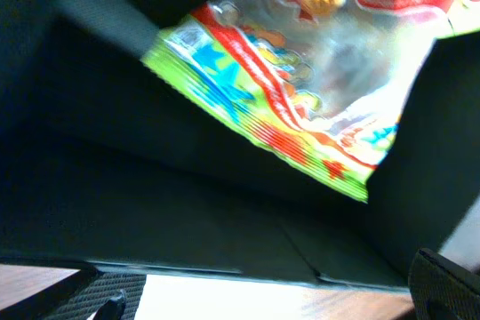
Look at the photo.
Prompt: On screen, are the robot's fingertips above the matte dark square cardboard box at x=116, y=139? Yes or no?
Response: No.

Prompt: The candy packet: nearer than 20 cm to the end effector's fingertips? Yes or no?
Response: yes

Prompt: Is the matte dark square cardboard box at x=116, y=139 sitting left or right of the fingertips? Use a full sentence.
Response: The matte dark square cardboard box is positioned to the gripper's left.

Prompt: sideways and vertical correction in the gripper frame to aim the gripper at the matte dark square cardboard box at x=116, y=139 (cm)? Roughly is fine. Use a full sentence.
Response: The alignment correction needed for the matte dark square cardboard box at x=116, y=139 in gripper coordinates is 8 cm left and 2 cm up.

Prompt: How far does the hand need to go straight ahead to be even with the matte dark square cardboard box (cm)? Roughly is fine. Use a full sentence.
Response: The gripper's remaining advance to be level with the matte dark square cardboard box is 6 cm.

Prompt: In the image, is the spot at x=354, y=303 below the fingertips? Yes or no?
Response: Yes.

